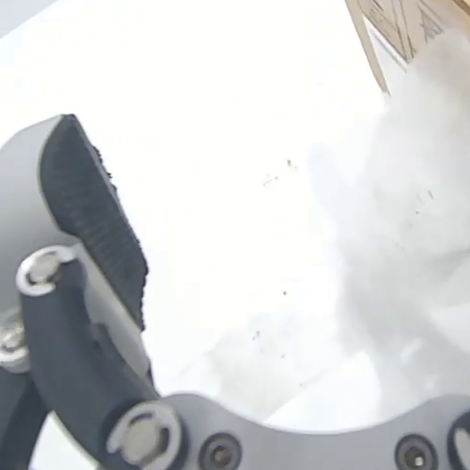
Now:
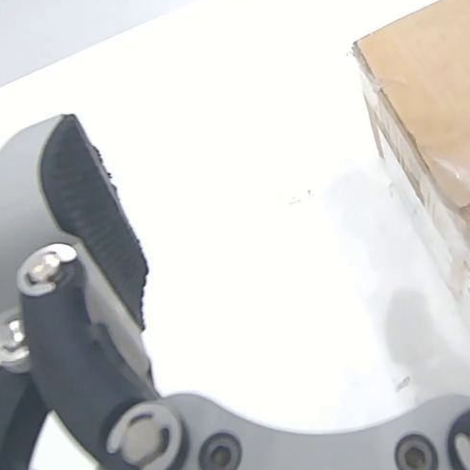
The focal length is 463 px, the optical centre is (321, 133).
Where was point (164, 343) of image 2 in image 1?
hidden
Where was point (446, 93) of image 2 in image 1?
out of view
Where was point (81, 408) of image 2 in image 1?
on the gripper
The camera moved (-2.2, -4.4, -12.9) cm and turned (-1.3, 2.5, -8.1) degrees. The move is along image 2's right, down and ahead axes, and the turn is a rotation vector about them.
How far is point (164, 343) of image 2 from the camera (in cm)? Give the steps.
Same point in image 1: hidden, so can't triangulate
Depth ≈ 37.8 cm
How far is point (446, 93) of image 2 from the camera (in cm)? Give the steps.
Same point in image 1: out of view, so can't triangulate
Depth ≈ 24.6 cm
